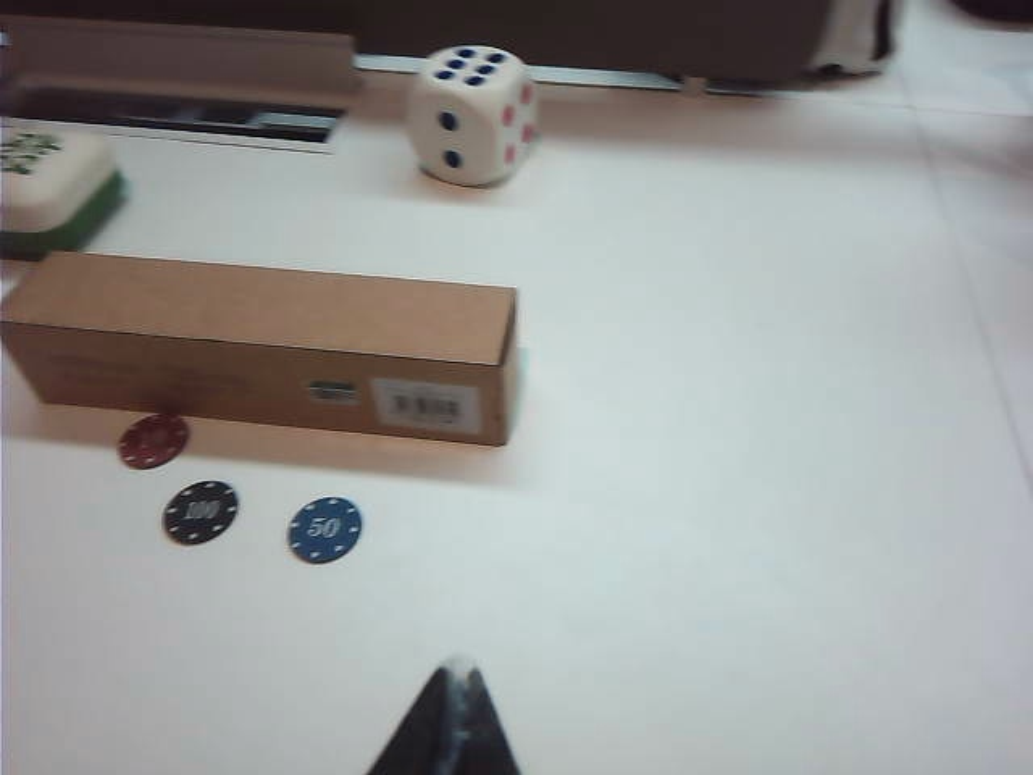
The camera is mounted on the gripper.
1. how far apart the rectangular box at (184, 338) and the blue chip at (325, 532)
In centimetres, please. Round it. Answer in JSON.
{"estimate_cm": 13}
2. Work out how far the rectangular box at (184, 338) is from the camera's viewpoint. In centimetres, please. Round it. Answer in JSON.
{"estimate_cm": 40}
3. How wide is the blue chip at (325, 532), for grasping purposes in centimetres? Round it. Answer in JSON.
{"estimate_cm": 4}
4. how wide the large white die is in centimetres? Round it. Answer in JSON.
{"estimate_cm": 11}
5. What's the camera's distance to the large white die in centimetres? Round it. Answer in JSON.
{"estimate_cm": 56}
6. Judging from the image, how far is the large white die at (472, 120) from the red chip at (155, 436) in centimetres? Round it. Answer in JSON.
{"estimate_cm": 32}
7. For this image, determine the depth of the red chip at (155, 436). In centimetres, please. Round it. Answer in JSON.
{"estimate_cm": 43}
